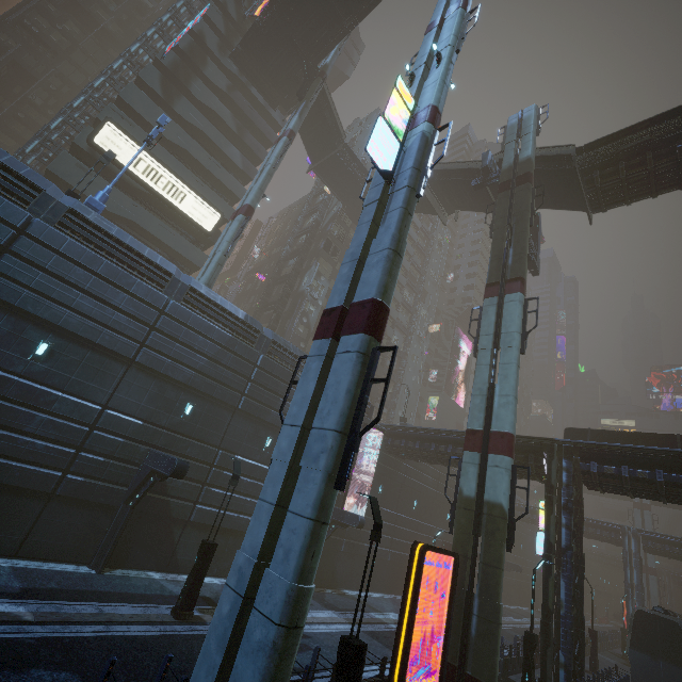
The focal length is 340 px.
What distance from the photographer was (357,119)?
59.3m

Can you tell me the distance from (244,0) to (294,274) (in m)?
27.6

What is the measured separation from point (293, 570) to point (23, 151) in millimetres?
35740

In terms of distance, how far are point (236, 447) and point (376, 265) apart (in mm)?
14593

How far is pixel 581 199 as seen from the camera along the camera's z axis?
25.0m

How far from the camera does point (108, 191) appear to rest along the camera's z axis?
17359 millimetres

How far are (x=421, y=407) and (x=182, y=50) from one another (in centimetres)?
5577

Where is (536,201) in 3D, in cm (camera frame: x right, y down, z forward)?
(1621, -1153, 2827)

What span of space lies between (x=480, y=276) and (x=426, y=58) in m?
58.8

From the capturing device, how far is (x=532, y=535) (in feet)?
173

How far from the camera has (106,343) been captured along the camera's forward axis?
50.5 feet

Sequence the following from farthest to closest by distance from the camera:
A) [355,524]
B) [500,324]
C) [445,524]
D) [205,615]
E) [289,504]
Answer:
[445,524]
[355,524]
[500,324]
[205,615]
[289,504]

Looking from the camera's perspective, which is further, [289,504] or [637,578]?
[637,578]

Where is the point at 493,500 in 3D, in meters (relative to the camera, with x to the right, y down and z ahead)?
(6.53, 6.81, 14.57)

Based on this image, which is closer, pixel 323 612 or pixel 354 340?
pixel 354 340

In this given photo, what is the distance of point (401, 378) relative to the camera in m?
49.8

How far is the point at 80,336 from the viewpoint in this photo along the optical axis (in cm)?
1477

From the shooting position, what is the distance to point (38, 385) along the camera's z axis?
13.7m

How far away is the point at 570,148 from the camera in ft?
77.5

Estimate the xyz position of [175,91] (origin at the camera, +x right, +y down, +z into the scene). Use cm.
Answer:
(-1500, -2261, 3086)

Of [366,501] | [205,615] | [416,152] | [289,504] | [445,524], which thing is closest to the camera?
[289,504]

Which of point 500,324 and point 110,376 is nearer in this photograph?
point 110,376

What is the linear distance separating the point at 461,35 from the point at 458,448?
917 inches
